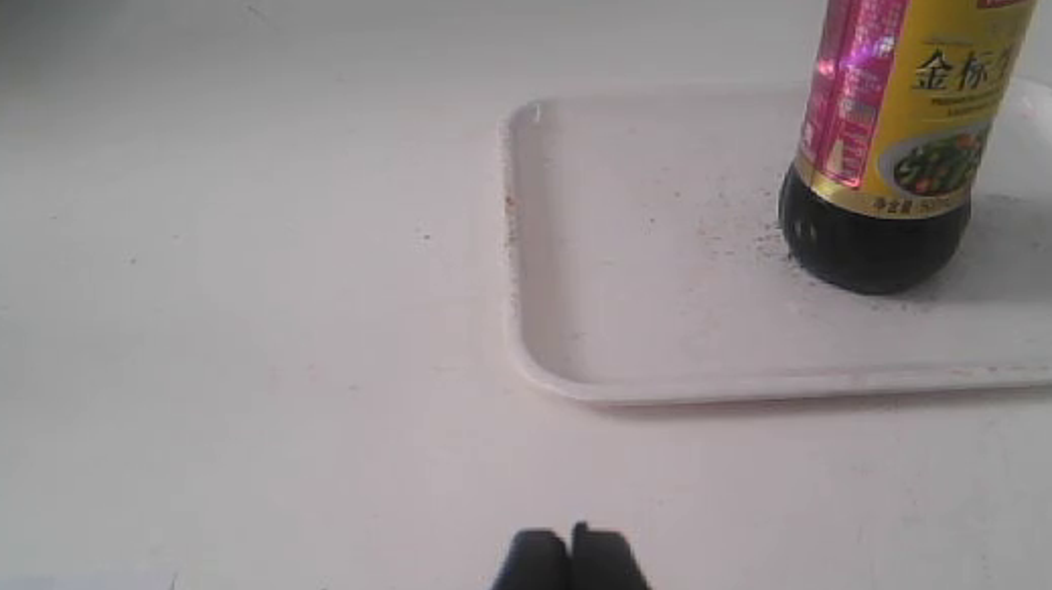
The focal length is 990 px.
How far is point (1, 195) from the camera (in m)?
0.419
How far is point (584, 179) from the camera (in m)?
0.423
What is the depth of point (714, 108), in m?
0.464
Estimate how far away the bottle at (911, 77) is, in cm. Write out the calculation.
Physical size ≈ 5.8 cm
Edges: (820, 47), (999, 106)
Size in pixels = √((999 − 820)² + (106 − 47)²) = 188 px
Distance from the camera = focal length × physical size / size in pixels = 990 × 5.8 / 188 = 30.5 cm
